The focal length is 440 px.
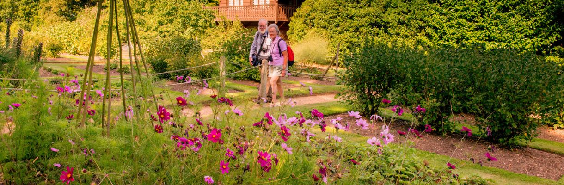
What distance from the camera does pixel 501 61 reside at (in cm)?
534

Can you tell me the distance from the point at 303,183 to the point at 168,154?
0.70m

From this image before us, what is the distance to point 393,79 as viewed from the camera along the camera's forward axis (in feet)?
19.5

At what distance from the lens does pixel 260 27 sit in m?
6.76

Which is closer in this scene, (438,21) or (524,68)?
(524,68)

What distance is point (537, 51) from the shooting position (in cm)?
1198

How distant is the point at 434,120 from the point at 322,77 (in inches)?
259

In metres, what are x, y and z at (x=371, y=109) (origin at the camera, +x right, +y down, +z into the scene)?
(1.30, 0.25, 6.34)

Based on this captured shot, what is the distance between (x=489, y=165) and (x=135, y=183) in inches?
143

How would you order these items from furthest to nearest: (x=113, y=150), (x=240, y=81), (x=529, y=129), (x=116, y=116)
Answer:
(x=240, y=81), (x=529, y=129), (x=116, y=116), (x=113, y=150)

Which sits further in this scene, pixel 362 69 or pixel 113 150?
pixel 362 69

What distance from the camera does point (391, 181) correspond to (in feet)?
11.0

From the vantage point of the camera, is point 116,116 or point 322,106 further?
point 322,106

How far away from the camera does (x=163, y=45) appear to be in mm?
11227

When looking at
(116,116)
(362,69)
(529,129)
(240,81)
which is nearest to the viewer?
(116,116)

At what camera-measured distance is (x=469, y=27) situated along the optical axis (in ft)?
42.3

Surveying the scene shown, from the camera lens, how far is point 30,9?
1540 inches

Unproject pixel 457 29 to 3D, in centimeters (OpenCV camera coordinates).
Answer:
(528, -189, 1309)

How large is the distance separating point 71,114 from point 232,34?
9.73m

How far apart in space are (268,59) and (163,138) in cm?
473

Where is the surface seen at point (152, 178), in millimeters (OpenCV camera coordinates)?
(-616, 409, 2070)

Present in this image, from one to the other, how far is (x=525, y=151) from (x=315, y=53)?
10105mm

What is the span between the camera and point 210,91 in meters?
8.20
